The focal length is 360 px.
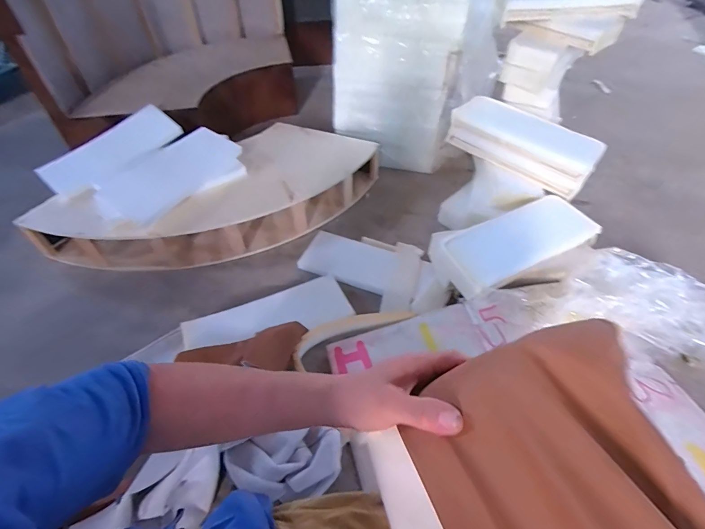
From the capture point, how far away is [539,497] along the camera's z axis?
0.742ft

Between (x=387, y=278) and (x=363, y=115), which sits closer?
(x=387, y=278)

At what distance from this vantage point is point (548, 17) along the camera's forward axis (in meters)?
1.178

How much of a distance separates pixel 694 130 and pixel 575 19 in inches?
39.03

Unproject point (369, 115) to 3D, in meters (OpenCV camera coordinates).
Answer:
(0.063, -0.556, 1.330)

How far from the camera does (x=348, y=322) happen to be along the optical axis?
883 millimetres

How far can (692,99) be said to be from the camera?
1.904m

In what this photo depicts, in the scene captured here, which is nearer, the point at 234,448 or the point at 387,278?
the point at 234,448

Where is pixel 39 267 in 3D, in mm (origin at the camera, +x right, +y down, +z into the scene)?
(-1006, 9, 1147)

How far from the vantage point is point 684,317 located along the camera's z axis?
2.862ft

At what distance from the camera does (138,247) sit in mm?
1148

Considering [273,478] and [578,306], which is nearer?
[273,478]

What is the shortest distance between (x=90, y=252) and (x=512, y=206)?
1310 millimetres

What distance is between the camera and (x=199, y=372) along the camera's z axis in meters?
0.329

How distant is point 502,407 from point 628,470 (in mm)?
73

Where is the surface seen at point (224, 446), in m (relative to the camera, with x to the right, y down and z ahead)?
(-0.259, 0.369, 0.724)

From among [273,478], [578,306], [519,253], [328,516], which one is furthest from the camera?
[519,253]

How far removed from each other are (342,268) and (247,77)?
1075 millimetres

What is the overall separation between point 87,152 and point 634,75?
2.803 m

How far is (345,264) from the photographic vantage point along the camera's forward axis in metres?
1.088

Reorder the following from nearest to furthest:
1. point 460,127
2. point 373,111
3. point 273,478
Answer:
point 273,478
point 460,127
point 373,111

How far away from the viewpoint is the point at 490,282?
0.912 metres

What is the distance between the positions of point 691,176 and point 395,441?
1780mm
